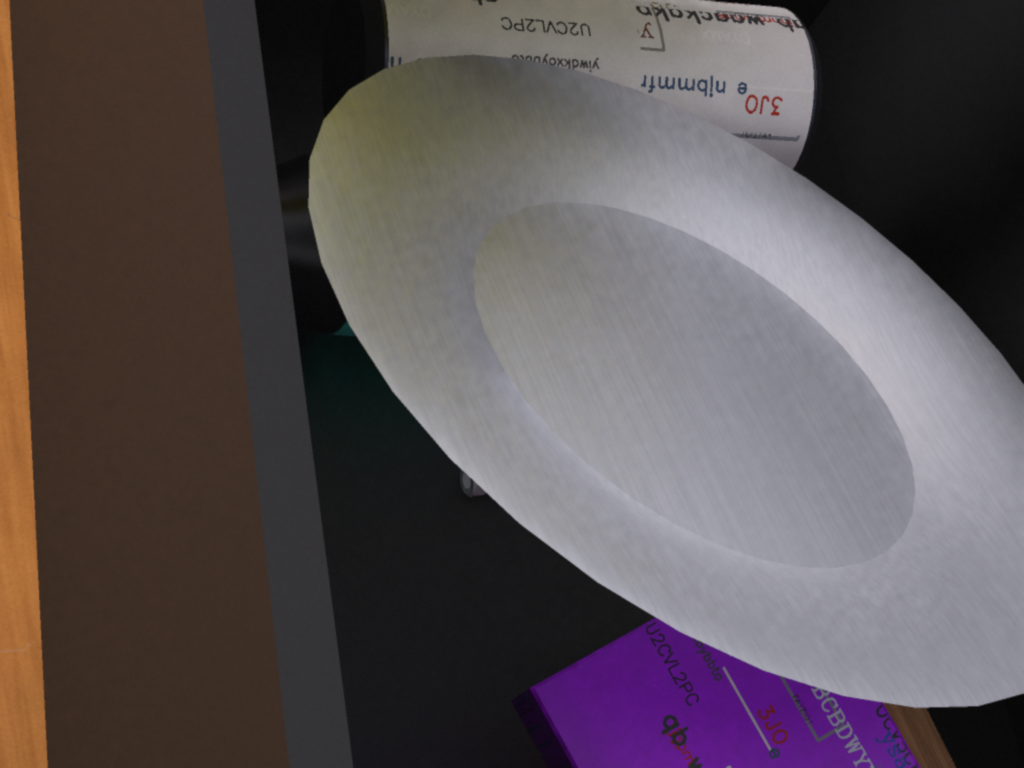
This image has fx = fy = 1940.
Q: Which would the camera see as farther away: the surface at (493, 609) or the plate @ (686, 372)?
A: surface at (493, 609)
Q: Need depth of the surface at (759, 61) from the camera. Measure in millimetres. Just the number.
A: 540
Q: Find the distance between the plate @ (686, 372) and the surface at (782, 727). Measure in millimetres. Just the number.
A: 85
Q: Find the real distance, not the image one, between the surface at (612, 574) and the surface at (238, 328). Measure in millimetres. Just the number.
A: 84
Q: Distance of the surface at (759, 61) relative to the surface at (411, 734) in millimetres? Just the number.
A: 207
Q: From the camera, how far is the surface at (238, 328) in millimetres? Just the number.
A: 345
Q: Which object lies further away from the lens, the surface at (612, 574) or the surface at (866, 376)?
A: surface at (866, 376)
Q: Tell me the distance from the viewpoint to the surface at (411, 734). Measure in millimetres. Just the number.
A: 506
